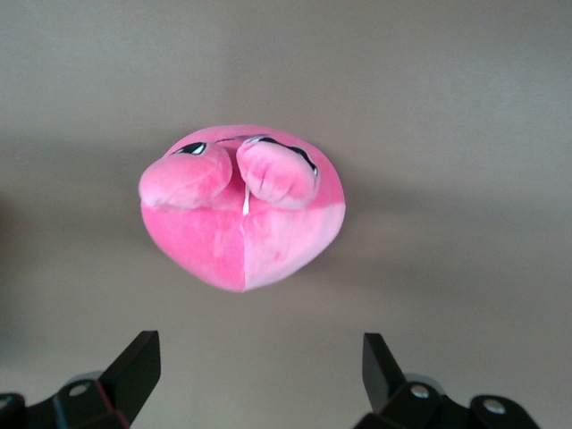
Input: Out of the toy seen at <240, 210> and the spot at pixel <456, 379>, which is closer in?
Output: Should be the toy seen at <240, 210>.
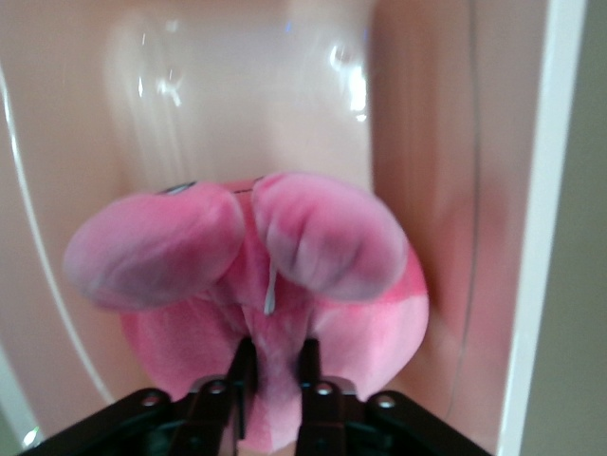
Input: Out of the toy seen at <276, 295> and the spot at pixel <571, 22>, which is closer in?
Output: Should be the toy seen at <276, 295>.
